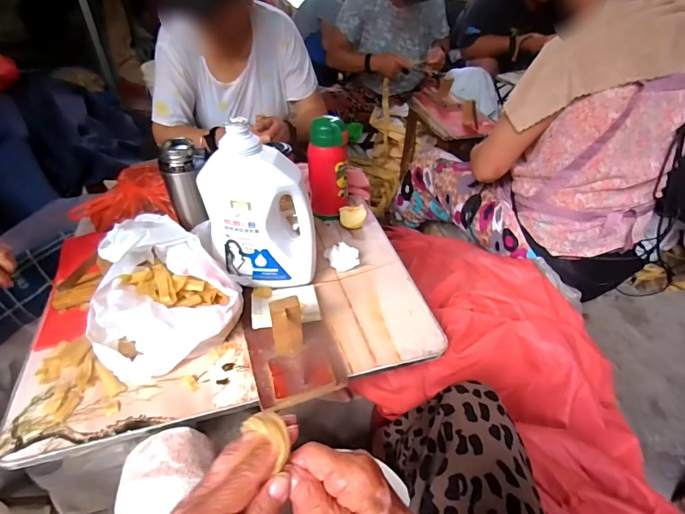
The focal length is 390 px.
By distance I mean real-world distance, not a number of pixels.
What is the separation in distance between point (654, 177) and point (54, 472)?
4.158 ft

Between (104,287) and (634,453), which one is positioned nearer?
(104,287)

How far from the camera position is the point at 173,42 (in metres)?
0.96

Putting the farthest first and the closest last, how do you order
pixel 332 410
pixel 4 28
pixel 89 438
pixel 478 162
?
1. pixel 4 28
2. pixel 332 410
3. pixel 478 162
4. pixel 89 438

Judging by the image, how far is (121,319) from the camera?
20.83 inches

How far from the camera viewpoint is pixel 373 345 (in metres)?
0.58

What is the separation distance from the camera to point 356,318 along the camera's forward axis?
61.7cm

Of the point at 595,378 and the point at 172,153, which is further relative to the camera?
the point at 595,378

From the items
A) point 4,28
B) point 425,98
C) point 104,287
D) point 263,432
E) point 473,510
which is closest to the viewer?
point 263,432

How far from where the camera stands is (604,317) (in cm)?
123.9

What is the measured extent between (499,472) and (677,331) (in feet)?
3.60

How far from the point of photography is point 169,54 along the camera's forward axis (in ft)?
3.19

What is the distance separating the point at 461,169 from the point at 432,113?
456mm

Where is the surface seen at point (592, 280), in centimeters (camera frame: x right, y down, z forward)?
(58.0, 5.6, 90.3)

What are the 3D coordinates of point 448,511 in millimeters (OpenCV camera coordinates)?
(124, 297, 454)

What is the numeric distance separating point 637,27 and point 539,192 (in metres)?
0.33

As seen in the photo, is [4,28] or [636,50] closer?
[636,50]

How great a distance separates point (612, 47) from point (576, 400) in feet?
2.09

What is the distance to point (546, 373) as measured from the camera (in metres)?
0.72

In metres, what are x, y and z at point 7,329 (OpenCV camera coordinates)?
(-0.640, 0.138, 0.741)

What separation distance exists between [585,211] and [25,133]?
1757 millimetres

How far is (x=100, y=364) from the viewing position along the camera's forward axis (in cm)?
53.9

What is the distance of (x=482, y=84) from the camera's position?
163.1 cm
